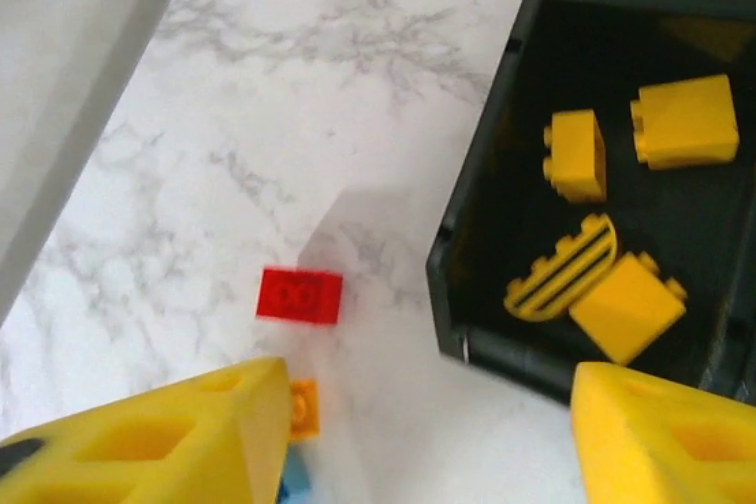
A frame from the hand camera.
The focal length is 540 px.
Operator: To get the yellow brick at (573, 168) over to the red lego at (300, 295), would it have to go right or left in the image?
Options: right | left
Robot: left
Operator: Given the red lego at (300, 295), is the yellow lego at (628, 309) left or right of it in the image?
Options: right | left
Robot: right
Operator: With a forward move of 8 cm, do the fingertips end up beyond where they'd be level with the yellow lego at (628, 309)?
Options: No | Yes
Robot: No
